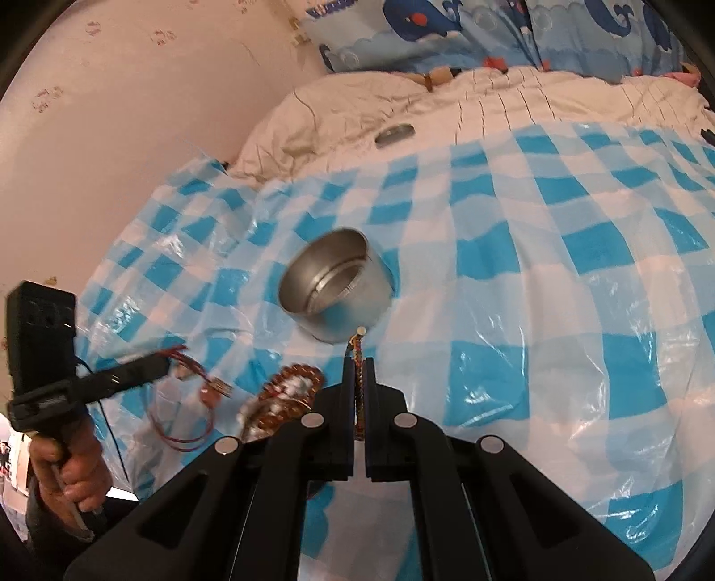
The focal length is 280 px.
**How far apart, point to point, are the point at <188, 427> and the point at <422, 252>?
[A] 48.3 centimetres [B] 10.6 centimetres [C] 29.1 centimetres [D] 17.6 centimetres**
C

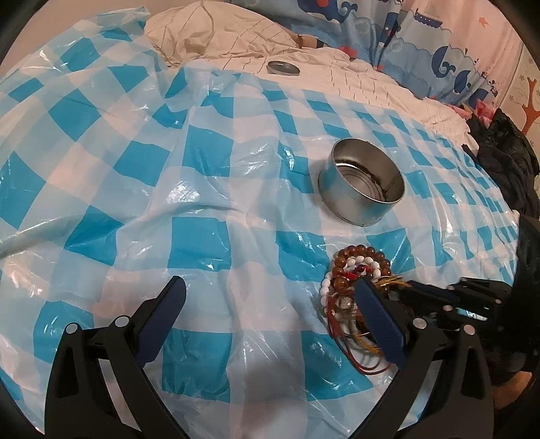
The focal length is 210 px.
**How far apart, point to point, are the blue-and-white checked plastic sheet seen at <203, 236> and the cream quilt seen at <354, 81>?
[A] 311.1 centimetres [B] 74.0 centimetres [C] 151.7 centimetres**
B

